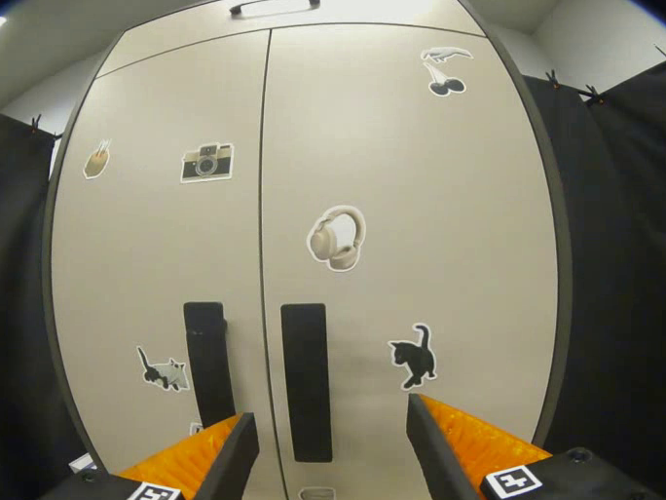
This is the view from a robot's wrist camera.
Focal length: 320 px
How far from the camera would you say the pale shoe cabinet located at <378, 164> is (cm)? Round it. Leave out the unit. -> 25
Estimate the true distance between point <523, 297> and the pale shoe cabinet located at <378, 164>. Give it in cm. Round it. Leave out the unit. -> 18
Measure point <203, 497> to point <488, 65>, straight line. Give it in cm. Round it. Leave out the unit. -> 43
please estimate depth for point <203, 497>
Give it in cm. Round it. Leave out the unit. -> 6
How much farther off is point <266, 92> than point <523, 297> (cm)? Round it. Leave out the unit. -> 3
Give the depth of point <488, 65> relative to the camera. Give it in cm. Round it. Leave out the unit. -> 26
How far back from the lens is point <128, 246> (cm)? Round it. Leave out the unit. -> 25
